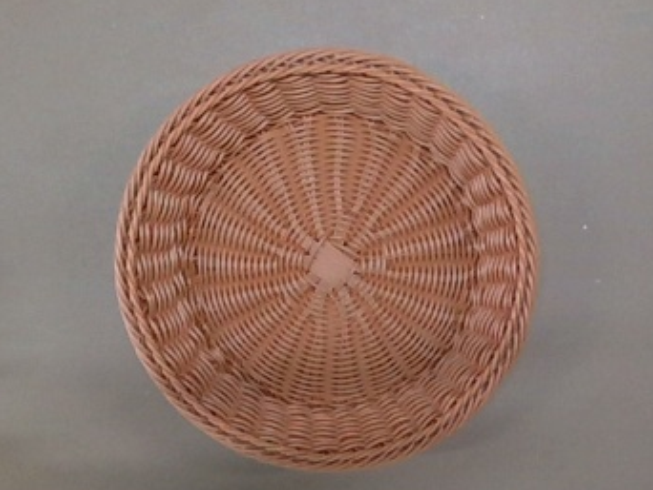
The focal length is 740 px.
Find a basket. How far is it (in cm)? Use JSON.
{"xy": [329, 250], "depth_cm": 55.5}
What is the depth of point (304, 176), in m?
0.546
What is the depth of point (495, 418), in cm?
59.4
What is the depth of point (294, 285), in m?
0.560
